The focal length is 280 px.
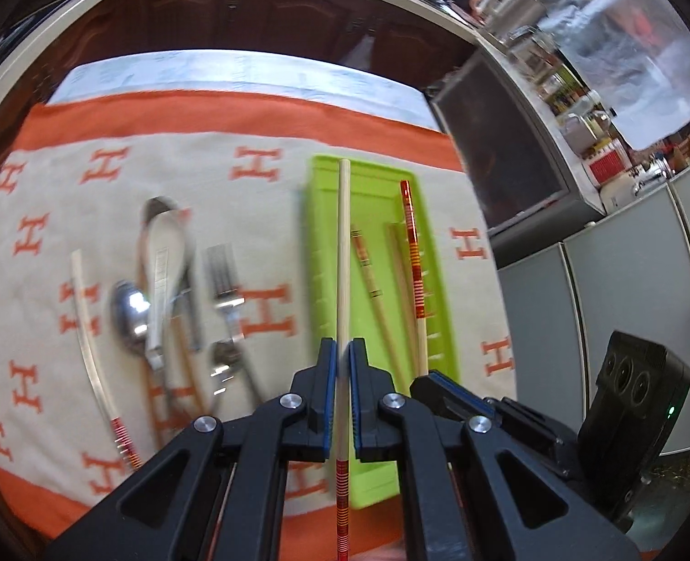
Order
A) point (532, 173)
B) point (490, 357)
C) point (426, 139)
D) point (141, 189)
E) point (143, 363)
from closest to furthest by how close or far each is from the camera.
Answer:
point (143, 363)
point (141, 189)
point (490, 357)
point (426, 139)
point (532, 173)

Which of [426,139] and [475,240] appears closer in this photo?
[475,240]

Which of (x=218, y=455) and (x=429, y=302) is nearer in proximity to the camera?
(x=218, y=455)

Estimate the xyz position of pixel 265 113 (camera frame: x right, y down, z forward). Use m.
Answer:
(-0.093, -0.192, 0.274)

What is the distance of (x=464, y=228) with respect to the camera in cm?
33.9

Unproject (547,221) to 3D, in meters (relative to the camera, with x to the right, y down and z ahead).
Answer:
(0.485, -0.135, 0.532)

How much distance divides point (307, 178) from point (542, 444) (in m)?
0.295

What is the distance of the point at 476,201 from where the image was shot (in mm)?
357

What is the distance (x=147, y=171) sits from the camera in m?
0.206

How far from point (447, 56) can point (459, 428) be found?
1030 mm

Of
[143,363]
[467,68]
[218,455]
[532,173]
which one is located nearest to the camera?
[218,455]

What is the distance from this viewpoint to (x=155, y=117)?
0.219 m

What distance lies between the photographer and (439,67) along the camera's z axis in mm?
711

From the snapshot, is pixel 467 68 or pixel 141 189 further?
pixel 467 68

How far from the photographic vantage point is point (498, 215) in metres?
0.659

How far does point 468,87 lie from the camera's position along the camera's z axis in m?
0.673

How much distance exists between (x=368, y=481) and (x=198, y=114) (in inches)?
15.77

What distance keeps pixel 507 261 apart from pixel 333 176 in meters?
0.664

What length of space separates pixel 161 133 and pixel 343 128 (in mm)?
217

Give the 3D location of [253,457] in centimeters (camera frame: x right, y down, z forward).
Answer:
(-2.1, 4.1, 5.3)

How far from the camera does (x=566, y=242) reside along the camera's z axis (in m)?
0.496

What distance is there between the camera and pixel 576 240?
0.470 metres

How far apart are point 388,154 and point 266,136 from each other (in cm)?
15.4
